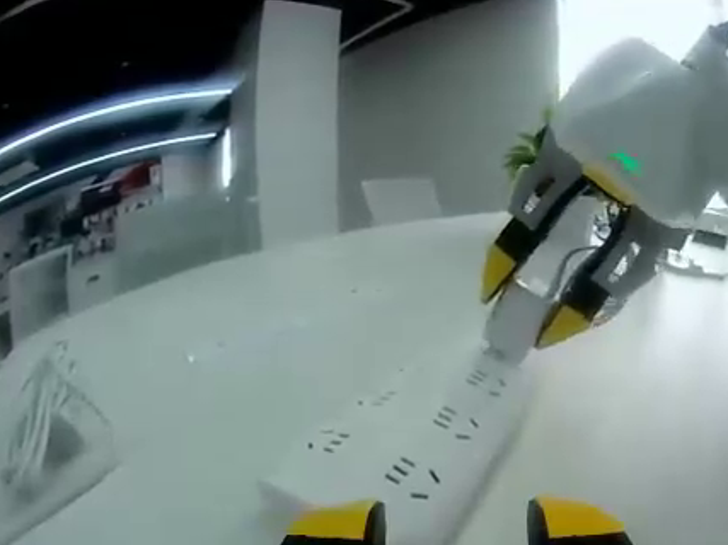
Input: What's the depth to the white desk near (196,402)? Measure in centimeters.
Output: 24
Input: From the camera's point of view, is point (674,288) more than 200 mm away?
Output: yes
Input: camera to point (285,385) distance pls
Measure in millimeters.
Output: 253
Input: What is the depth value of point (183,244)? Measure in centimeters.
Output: 99
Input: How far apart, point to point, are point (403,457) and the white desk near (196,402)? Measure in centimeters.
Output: 17
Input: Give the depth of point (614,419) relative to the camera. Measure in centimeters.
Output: 18
